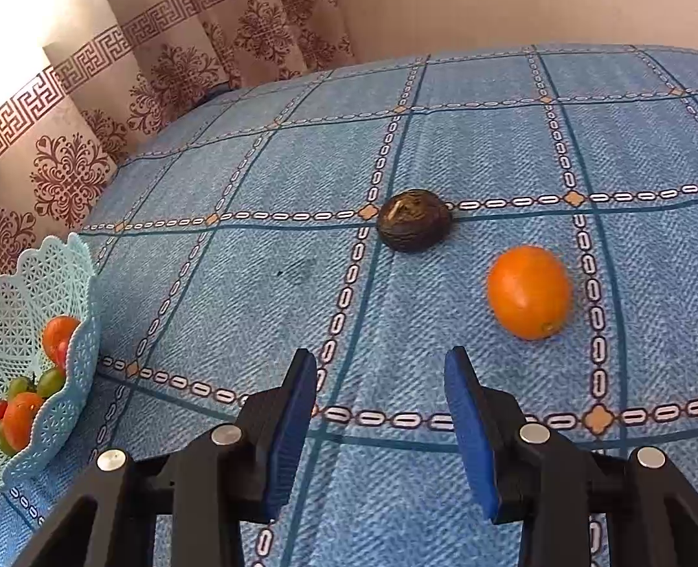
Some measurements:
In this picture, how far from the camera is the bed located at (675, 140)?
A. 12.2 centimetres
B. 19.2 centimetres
B.
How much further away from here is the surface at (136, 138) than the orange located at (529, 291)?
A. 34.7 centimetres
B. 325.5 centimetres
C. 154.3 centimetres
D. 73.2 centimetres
A.
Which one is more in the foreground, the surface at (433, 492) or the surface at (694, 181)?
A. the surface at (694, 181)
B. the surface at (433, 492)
B.
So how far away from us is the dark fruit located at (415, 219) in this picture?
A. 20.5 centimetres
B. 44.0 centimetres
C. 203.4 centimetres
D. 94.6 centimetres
A.
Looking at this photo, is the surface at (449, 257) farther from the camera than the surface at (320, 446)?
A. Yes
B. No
A.
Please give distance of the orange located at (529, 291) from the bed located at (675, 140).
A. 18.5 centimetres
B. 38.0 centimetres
A.
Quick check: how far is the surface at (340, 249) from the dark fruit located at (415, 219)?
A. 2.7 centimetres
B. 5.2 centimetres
B.
